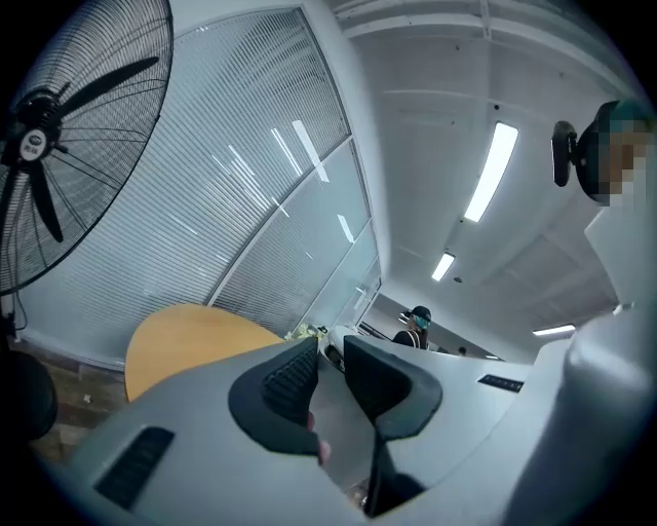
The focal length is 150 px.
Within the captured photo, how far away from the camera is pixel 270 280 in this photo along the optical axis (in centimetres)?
115.3

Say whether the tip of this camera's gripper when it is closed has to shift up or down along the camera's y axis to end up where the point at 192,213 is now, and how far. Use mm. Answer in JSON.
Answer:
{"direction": "up", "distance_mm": 287}

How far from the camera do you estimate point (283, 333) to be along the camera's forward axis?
1579 mm

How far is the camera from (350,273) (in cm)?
218.9

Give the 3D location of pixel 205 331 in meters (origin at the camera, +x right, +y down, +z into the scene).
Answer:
(-0.545, 0.305, 0.541)

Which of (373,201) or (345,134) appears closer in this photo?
(345,134)

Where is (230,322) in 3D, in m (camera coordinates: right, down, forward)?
(-0.566, 0.343, 0.764)

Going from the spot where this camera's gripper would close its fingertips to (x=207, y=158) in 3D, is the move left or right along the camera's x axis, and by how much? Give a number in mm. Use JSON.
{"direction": "left", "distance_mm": 562}

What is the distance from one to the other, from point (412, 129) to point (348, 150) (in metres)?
1.17

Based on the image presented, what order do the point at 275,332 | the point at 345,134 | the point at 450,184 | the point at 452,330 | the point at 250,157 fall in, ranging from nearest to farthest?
the point at 250,157, the point at 345,134, the point at 275,332, the point at 450,184, the point at 452,330

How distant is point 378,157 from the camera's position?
1484mm

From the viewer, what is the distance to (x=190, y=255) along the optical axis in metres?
0.65

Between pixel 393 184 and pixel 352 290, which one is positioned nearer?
pixel 393 184

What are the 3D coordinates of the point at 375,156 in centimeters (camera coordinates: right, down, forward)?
(48.6, -113.0, 143.9)

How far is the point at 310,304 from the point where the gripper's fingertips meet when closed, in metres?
1.71

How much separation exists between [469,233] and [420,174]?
1.47 m

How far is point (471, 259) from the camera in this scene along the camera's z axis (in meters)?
2.66

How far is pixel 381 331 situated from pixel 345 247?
16.803 ft

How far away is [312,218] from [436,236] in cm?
282.3

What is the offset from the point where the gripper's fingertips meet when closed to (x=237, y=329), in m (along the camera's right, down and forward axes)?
(-0.520, 0.321, 0.639)

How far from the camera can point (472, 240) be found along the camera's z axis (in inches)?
90.79

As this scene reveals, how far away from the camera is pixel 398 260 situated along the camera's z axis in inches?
156.50

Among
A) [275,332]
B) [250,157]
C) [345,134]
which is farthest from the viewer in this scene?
[275,332]

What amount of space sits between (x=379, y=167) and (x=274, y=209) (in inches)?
53.31

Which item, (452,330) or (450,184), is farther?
(452,330)

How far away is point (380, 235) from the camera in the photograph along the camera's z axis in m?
2.44

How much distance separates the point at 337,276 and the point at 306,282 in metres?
0.53
